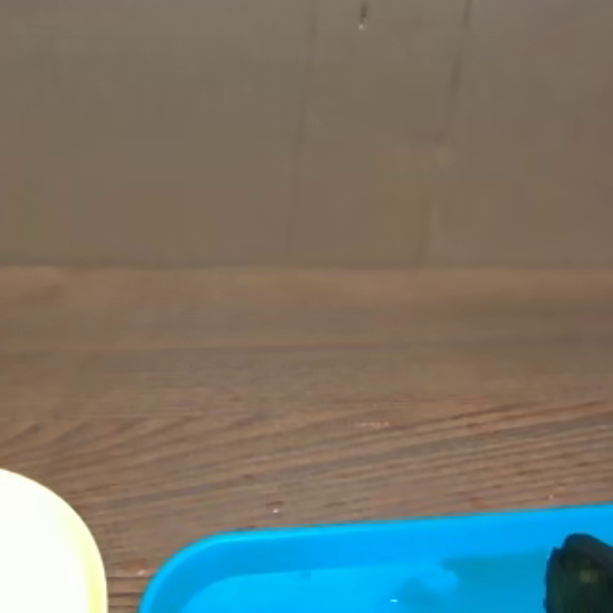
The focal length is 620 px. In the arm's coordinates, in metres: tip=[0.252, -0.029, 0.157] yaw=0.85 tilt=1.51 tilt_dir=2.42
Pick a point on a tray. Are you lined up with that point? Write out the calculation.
Tray: at (403, 589)
Going straight down, the gripper lands: below the picture
Error right in the picture ≈ 0.086 m
Error up in the picture ≈ 0.131 m
Picture right, in the arm's axes = (cos(yaw), sin(yaw)) = (cos(0.85), sin(0.85)) = (0.660, 0.751)
Picture up, in the arm's axes = (-sin(yaw), cos(yaw)) = (-0.751, 0.660)
Move = error right × picture right + error up × picture up = 0.086 × (0.660, 0.751) + 0.131 × (-0.751, 0.660) = (-0.042, 0.151) m
Target = tip + move = (0.252, -0.029) + (-0.042, 0.151) = (0.210, 0.122) m
Length of the move = √((-0.042)² + 0.151²) = 0.157 m
Lined up (within 0.02 m)? 0.157 ≥ 0.02, so no
